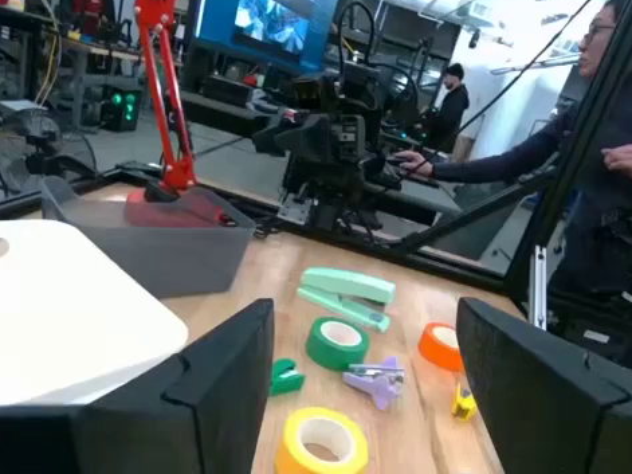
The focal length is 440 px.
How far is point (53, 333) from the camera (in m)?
0.269
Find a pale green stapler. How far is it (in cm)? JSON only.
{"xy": [337, 288], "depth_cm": 52.1}
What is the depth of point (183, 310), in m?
0.439
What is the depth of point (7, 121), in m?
2.385
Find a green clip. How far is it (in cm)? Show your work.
Pixel: (286, 379)
Edges: (287, 359), (287, 392)
Span in pixels = 392 - 359 = 33 px
True span ≈ 2.8 cm
Distance from the camera = focal length × true span / span in pixels = 440 × 2.8 / 33 = 37.3 cm
